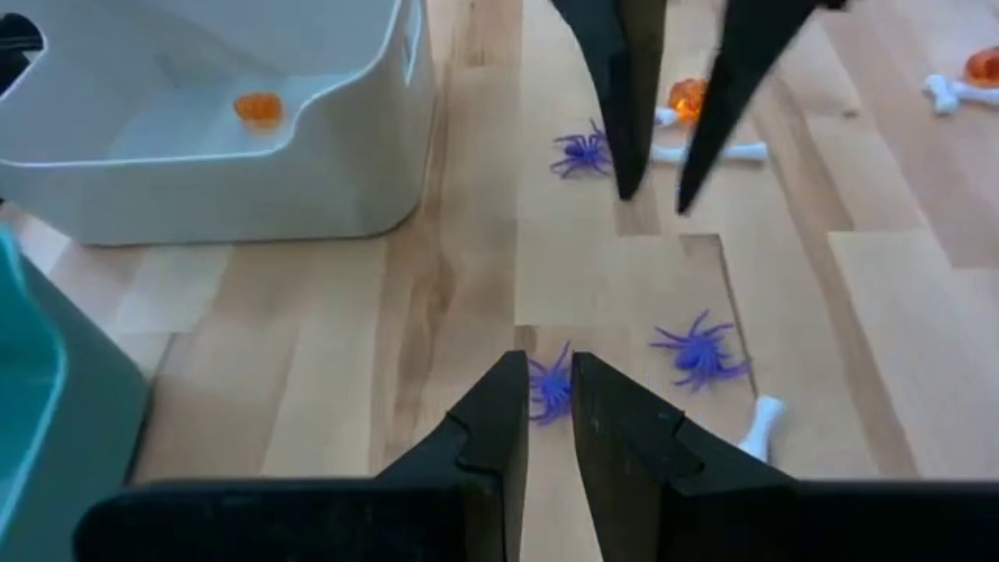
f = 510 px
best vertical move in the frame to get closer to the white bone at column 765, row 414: down
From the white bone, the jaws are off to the left as seen in the photo.
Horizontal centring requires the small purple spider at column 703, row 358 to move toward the left.
